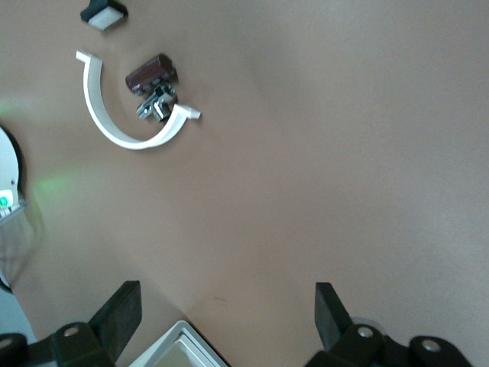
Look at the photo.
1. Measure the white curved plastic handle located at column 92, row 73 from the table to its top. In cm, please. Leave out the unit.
2.6
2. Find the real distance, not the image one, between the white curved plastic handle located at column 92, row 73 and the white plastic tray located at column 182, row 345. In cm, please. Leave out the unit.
42.3
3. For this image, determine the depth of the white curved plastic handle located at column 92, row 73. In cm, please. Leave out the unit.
41.0
